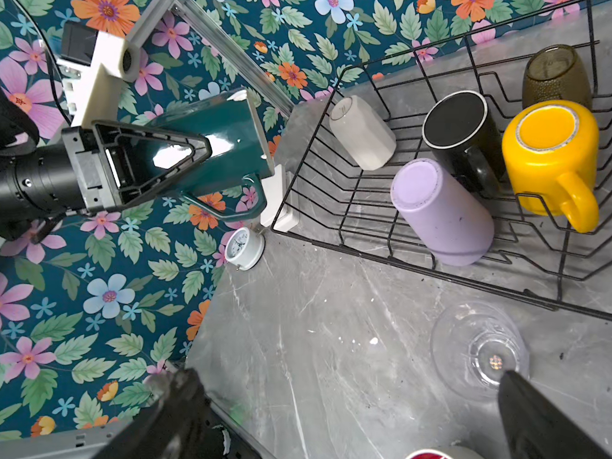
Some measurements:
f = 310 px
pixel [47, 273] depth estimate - 67.9 cm
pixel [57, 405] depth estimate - 70.3 cm
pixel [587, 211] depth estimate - 23.7 cm
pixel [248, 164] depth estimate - 29.0 cm
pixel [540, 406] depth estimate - 6.9 cm
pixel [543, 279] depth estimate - 31.7 cm
